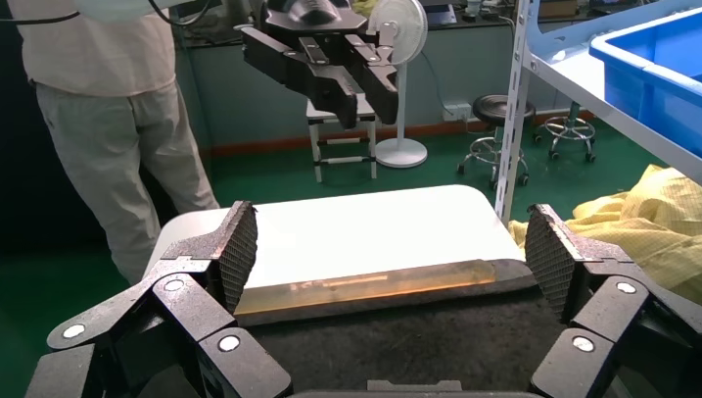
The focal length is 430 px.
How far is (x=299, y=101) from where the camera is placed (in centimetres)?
252.2

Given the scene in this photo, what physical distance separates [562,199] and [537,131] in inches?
29.78

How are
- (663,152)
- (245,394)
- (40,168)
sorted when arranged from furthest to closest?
(40,168)
(663,152)
(245,394)

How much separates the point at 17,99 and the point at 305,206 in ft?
4.764

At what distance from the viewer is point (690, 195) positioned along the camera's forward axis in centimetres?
65.9

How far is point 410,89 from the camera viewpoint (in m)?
2.606

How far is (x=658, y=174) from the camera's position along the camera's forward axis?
0.727 metres

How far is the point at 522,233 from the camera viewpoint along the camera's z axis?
30.20 inches

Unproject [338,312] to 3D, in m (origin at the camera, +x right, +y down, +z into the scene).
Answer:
(-0.015, 0.142, 0.540)

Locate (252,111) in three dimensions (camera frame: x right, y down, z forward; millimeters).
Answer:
(-576, -513, 2514)

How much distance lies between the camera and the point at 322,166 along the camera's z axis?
249.3 cm

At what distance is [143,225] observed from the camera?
133.5 cm

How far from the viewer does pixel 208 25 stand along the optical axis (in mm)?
2616

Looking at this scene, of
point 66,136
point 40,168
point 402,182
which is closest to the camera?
point 66,136

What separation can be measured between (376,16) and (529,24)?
165.6 centimetres

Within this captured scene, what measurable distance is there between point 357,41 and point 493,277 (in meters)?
0.398

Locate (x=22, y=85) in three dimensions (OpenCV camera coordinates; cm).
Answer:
(-118.4, -40.8, 156.8)

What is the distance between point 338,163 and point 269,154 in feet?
1.632

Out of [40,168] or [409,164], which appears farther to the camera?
[409,164]

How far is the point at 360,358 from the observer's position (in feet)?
1.596

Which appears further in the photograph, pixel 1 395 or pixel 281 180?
pixel 281 180

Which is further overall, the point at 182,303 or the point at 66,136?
the point at 66,136

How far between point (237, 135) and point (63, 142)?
1.441m
